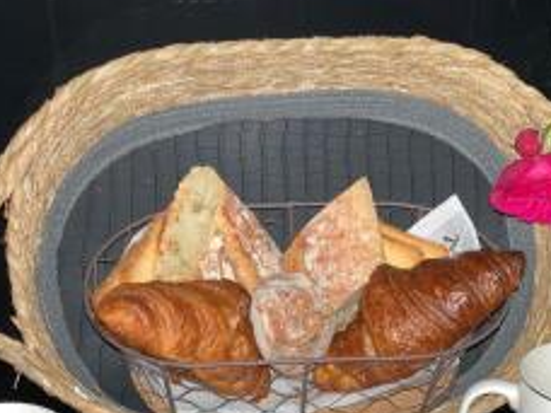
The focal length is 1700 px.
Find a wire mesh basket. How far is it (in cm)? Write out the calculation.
Position in the image: (283, 375)
Endpoints: (105, 341), (457, 370)
Apparent size = √((457 − 105)² + (370 − 341)²) = 353 px
True size ≈ 21.1 cm
Depth = focal length × true size ÷ apparent size = 1700 × 21.1 ÷ 353 = 101.6 cm
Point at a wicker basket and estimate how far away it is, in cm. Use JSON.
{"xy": [262, 80], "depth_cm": 107.9}
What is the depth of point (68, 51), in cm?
110.7
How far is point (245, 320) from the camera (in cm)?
99.9
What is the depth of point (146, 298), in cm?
96.4
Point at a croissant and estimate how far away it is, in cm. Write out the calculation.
Position in the image: (419, 315)
Endpoints: (315, 380), (520, 252)
Apparent size = √((520 − 315)² + (380 − 252)²) = 242 px
True size ≈ 14.1 cm
Depth = focal length × true size ÷ apparent size = 1700 × 14.1 ÷ 242 = 99.0 cm
